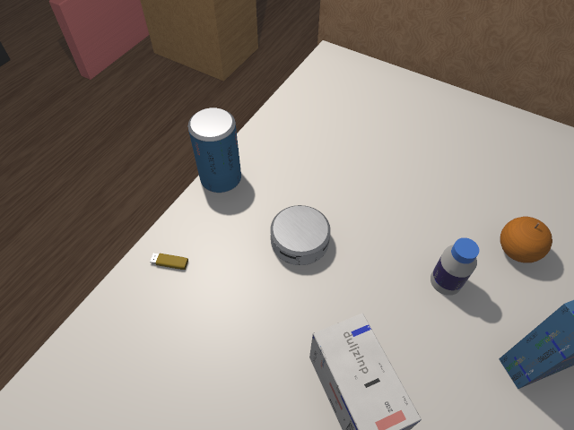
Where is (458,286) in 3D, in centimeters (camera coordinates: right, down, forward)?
(22.5, 9.3, 60.3)

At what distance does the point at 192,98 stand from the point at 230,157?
1413 mm

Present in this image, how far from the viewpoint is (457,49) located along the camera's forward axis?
82.2 centimetres

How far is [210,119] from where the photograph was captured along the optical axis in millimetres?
644

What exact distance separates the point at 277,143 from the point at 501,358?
1.525ft

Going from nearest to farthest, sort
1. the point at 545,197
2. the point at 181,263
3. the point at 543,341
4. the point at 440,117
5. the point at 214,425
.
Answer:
the point at 543,341, the point at 214,425, the point at 181,263, the point at 545,197, the point at 440,117

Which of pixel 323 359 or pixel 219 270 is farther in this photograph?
pixel 219 270

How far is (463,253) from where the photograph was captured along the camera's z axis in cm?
56.0

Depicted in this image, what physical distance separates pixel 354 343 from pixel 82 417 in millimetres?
325

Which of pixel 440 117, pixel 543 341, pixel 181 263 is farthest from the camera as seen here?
pixel 440 117

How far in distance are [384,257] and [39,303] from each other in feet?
3.959

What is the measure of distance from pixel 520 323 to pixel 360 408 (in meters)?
0.275

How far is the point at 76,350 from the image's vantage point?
577 millimetres

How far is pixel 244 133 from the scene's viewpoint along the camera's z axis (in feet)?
2.623

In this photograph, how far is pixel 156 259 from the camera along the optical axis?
64.7cm

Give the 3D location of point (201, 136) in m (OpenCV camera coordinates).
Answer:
(-0.116, -0.107, 0.626)

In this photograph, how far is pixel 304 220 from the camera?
652 millimetres

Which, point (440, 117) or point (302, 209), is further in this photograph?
point (440, 117)

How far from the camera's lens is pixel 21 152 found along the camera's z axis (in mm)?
1791

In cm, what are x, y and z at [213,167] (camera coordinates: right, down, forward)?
(-10.6, -7.0, 66.9)

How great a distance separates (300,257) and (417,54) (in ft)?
1.611

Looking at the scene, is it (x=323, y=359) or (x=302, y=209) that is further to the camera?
(x=302, y=209)

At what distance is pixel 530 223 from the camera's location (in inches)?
24.49
